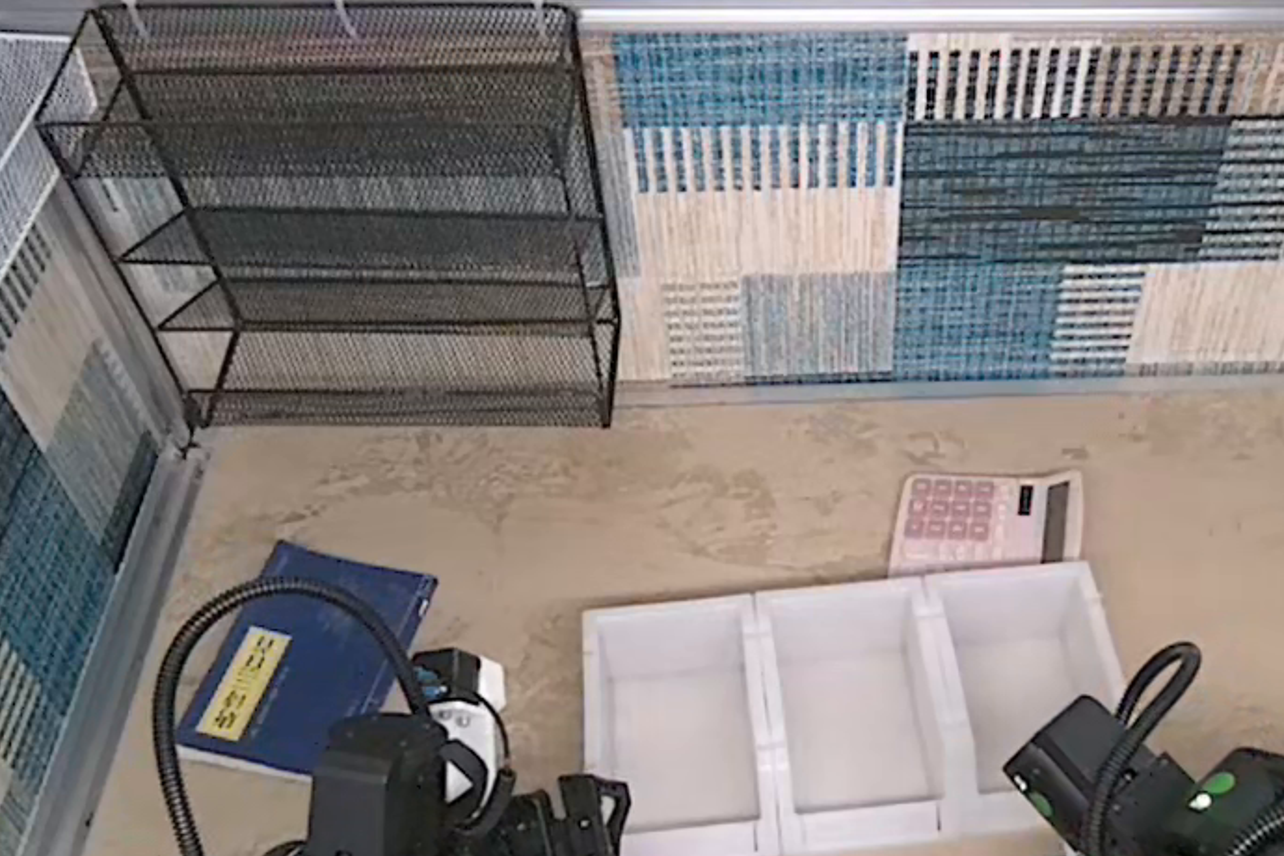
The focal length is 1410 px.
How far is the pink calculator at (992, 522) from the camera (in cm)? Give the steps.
Actual size ~ 15.1 cm
Edges: (896, 522), (1089, 522)
Size in pixels = 1089 - 896 = 193 px
Depth = focal length * actual size / size in pixels = 1410 * 15.1 / 193 = 110.3 cm
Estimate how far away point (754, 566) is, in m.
1.12
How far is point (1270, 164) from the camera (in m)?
1.11
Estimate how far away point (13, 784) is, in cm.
101.6
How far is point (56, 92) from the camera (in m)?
0.88
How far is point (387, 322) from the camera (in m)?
1.18
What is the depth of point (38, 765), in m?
1.05
